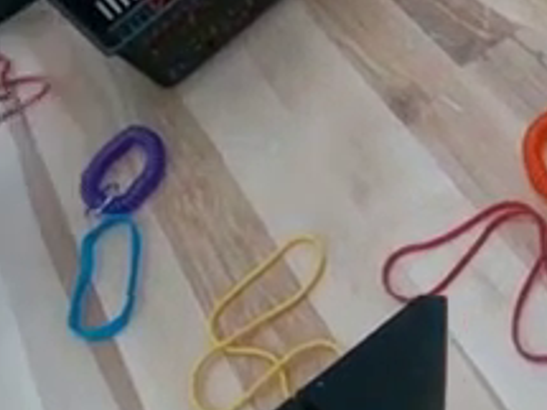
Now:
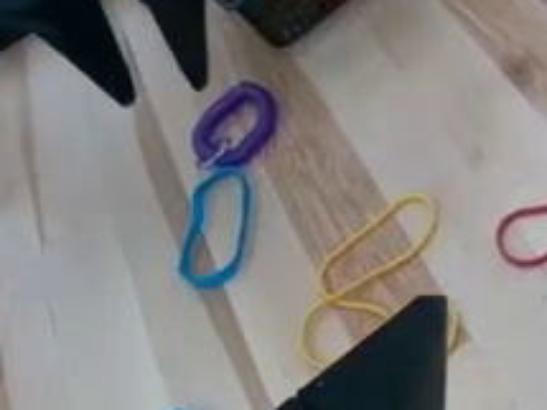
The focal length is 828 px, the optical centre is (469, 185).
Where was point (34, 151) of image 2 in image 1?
out of view
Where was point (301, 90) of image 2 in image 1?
[189, 131]
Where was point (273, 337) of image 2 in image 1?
[164, 388]
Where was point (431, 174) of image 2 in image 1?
[318, 213]
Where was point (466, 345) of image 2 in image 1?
hidden
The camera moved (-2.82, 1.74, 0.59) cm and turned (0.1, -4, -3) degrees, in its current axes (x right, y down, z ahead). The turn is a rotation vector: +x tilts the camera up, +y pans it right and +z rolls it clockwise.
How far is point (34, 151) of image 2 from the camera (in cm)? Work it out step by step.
In image 1: out of view, so can't triangulate
Estimated depth ~ 51.2 cm
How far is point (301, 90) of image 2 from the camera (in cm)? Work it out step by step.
In image 1: (189, 131)
Lens distortion: small
With the camera's turn undone = (189, 131) rotated by (-0.1, 4, 3) degrees = (255, 121)
Parallax in x = 255 - 301 = -46 px
Pixels from centre = 255 - 469 = -214 px
Depth = (focal length * move right - pixels from centre * move ahead) / parallax = (828 * (-2.82) - (-214) * 0.59) / (-46) = (-2334.96 - (-126.26)) / (-46) = -2208.7 / (-46) = 48.0 cm
